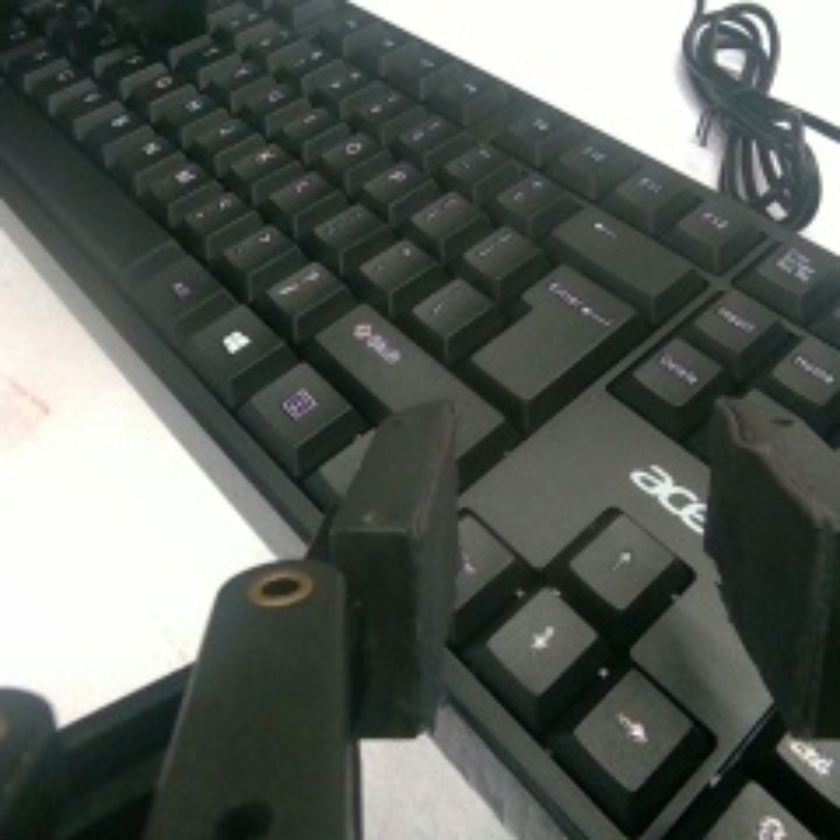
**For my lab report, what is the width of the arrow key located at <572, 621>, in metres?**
0.017 m

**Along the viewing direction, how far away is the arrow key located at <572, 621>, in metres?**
0.122 m

